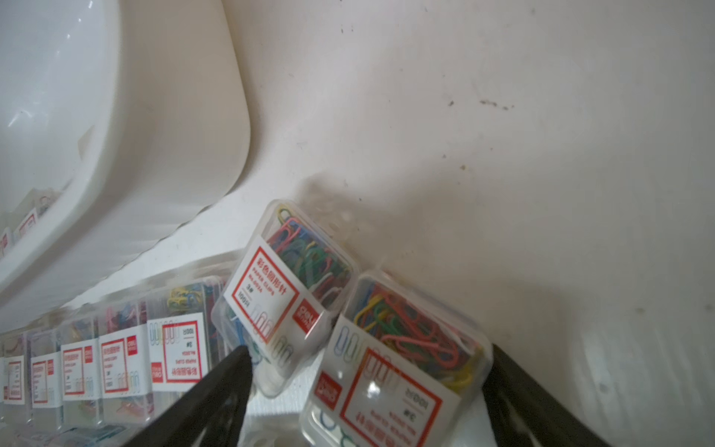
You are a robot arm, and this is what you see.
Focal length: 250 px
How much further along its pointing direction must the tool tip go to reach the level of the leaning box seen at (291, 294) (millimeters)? 16
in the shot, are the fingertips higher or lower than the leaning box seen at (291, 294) lower
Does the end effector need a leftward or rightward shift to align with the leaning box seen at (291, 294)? left
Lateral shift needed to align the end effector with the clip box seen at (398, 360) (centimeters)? 1.2 to the right
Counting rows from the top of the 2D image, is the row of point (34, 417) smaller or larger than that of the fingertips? larger
